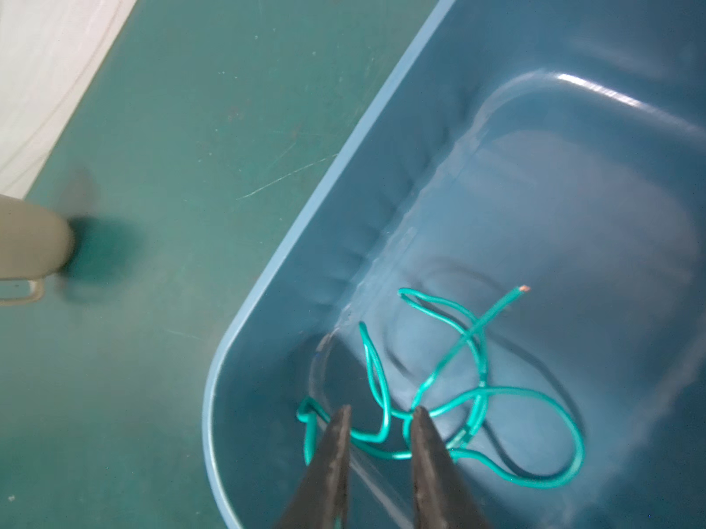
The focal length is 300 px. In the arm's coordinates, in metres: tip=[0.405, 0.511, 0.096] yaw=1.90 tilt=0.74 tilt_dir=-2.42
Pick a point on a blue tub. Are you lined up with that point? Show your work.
Blue tub: at (563, 153)
Spot straight below the gripper: (416, 386)
Error right in the picture ≈ 0.075 m
Error up in the picture ≈ 0.102 m
Picture right, in the arm's axes = (cos(yaw), sin(yaw)) = (cos(1.90), sin(1.90)) = (-0.323, 0.946)
Picture up, in the arm's axes = (-sin(yaw), cos(yaw)) = (-0.946, -0.323)
Move = error right · picture right + error up · picture up = 0.075 · (-0.323, 0.946) + 0.102 · (-0.946, -0.323) = (-0.121, 0.038) m
Target = tip + move = (0.405, 0.511) + (-0.121, 0.038) = (0.284, 0.549) m
Distance to move = √((-0.121)² + 0.038²) = 0.127 m
Lined up (within 0.02 m)? 0.127 ≥ 0.02, so no
